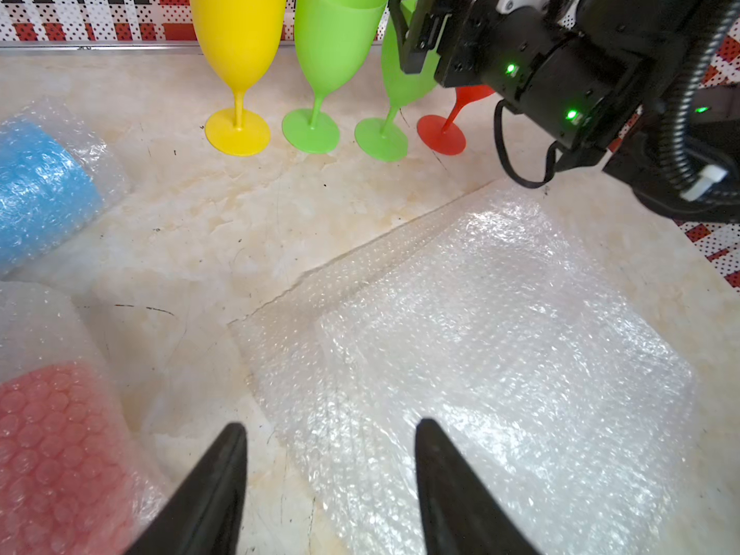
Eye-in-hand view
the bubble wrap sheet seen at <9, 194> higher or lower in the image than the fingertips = Higher
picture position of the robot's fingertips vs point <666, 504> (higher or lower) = Higher
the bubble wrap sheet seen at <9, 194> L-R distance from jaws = Left by 8.7 inches
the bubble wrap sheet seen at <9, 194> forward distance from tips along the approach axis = 6.6 inches
